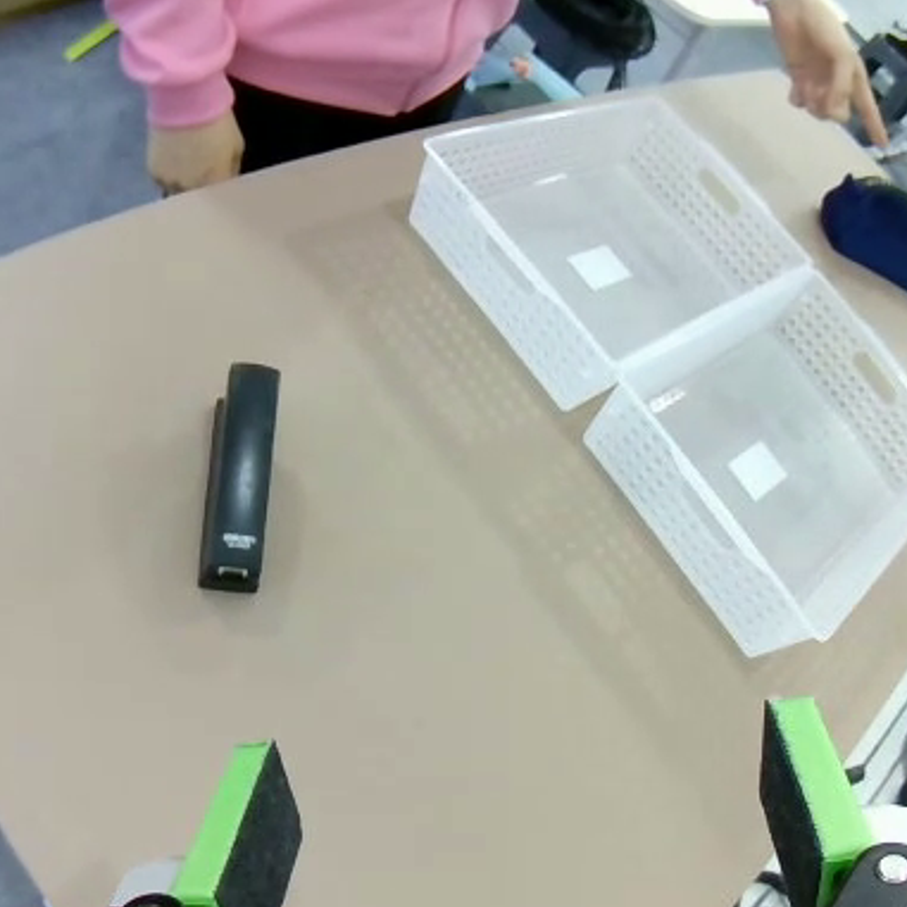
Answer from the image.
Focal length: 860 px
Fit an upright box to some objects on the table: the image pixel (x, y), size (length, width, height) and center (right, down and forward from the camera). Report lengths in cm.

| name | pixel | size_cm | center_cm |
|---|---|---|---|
| black stapler | [244, 427] | [11.2, 3.3, 6.0] | [-11.6, 1.6, 45.1] |

